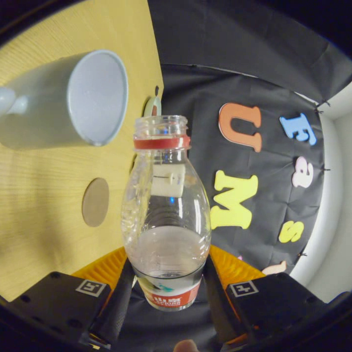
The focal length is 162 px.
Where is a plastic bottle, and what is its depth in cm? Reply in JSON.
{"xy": [166, 217], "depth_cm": 8.9}
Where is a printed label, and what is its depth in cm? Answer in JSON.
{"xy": [171, 299], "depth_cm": 10.3}
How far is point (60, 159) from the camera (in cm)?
20.9
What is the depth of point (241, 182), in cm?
84.0
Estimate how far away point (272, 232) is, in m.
0.881
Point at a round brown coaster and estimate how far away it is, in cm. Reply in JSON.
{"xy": [96, 202], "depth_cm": 32.0}
